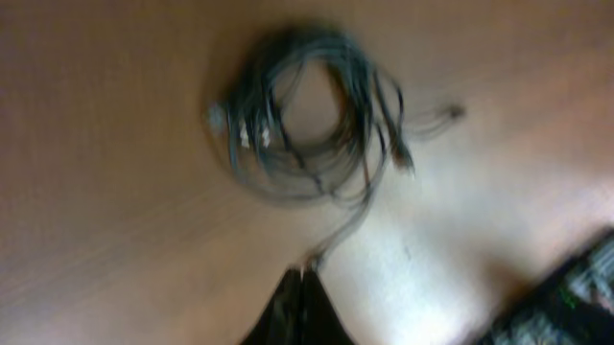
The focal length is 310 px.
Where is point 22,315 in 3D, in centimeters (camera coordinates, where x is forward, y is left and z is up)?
(19.3, 17.8, -8.9)

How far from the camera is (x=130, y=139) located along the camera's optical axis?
0.20 m

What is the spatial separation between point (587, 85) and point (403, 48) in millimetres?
318

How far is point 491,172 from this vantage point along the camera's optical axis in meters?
0.36

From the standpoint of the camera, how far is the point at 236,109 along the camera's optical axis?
0.22 metres

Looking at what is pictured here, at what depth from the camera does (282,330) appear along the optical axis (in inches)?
2.34

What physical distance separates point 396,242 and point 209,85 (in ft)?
0.76

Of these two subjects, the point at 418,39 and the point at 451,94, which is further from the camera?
the point at 451,94

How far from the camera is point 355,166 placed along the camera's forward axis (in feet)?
0.91

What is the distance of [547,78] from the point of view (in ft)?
1.21

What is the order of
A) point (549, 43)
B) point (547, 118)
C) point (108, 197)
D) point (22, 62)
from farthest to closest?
point (547, 118) > point (549, 43) > point (108, 197) > point (22, 62)

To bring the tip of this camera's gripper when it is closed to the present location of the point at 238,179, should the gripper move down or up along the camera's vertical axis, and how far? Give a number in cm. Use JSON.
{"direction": "up", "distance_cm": 2.9}

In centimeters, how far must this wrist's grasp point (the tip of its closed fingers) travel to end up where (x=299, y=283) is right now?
1.6

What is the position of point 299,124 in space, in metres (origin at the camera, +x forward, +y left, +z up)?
(0.246, 0.006, 0.039)

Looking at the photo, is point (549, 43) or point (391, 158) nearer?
point (391, 158)

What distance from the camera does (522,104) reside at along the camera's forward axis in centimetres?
35.9

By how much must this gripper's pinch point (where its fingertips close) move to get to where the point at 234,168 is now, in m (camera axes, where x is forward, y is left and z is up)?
(0.136, 0.053, 0.037)

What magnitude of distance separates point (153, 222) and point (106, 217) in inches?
1.14

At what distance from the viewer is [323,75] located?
246 millimetres

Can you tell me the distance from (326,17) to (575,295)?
52.0cm

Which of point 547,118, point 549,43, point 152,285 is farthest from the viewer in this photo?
point 547,118

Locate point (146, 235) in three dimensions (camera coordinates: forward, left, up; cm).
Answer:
(21.4, 11.2, -4.3)

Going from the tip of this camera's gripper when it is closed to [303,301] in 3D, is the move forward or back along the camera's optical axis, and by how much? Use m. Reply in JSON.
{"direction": "back", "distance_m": 0.024}

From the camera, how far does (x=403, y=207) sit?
0.31m

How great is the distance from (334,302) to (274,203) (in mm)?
123

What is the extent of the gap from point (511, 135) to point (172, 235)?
1.234 feet

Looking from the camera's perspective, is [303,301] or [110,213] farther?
[110,213]
